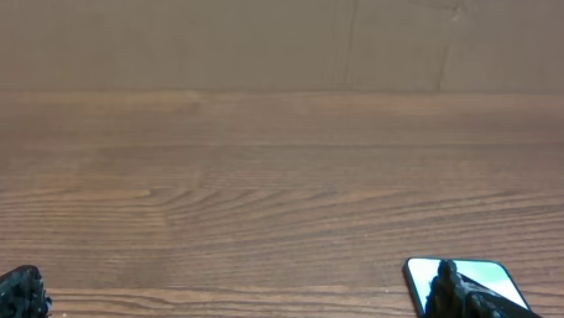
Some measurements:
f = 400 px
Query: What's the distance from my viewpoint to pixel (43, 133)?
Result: 473 mm
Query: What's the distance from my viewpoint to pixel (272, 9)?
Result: 554 mm
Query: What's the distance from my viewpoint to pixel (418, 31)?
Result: 593 mm
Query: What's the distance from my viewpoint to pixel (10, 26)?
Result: 527 mm
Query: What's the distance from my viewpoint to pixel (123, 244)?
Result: 326 mm
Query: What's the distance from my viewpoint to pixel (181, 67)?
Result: 583 mm
